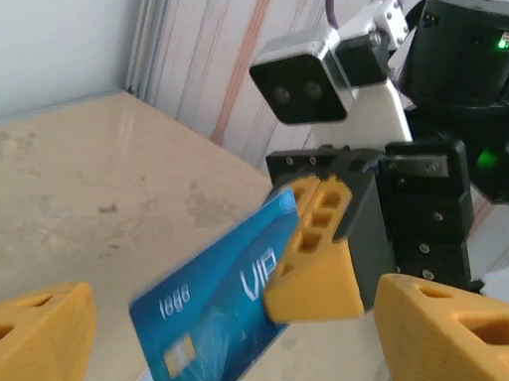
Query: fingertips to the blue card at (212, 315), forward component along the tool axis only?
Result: 2.8 centimeters
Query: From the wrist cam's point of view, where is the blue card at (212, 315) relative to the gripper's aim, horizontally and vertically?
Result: 0.6 centimeters to the left / 3.9 centimeters down
